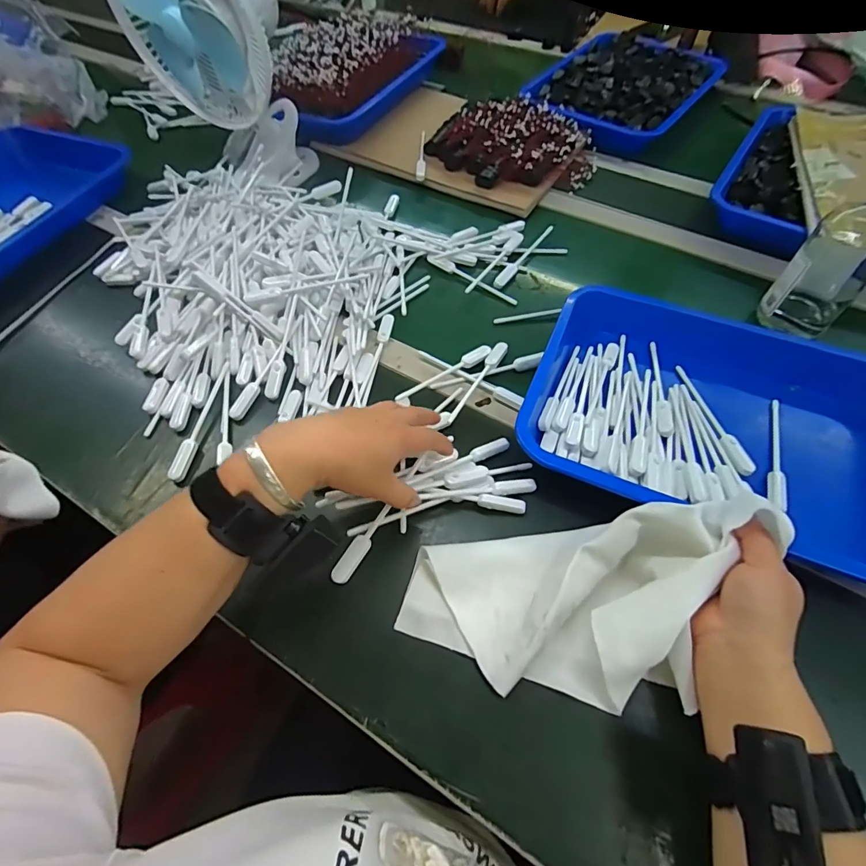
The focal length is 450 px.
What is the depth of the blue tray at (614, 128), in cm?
83.4
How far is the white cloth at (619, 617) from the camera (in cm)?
34.0
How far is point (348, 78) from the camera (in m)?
0.788
